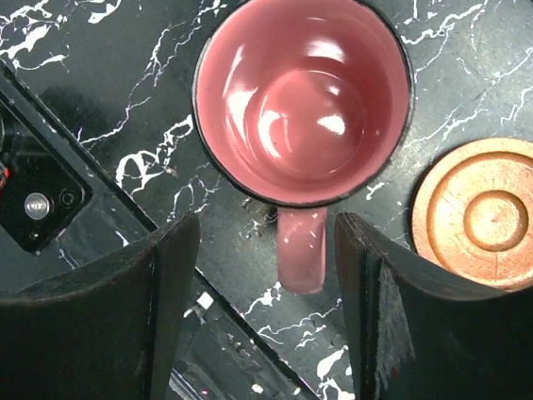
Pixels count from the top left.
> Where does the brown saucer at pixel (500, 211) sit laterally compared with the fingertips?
right 150 mm
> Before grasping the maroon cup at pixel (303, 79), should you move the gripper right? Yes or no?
yes
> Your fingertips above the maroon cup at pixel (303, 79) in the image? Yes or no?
no
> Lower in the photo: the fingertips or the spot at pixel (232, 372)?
the spot at pixel (232, 372)
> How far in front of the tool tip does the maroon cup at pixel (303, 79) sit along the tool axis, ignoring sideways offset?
60 mm
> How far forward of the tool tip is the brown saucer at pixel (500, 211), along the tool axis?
52 mm
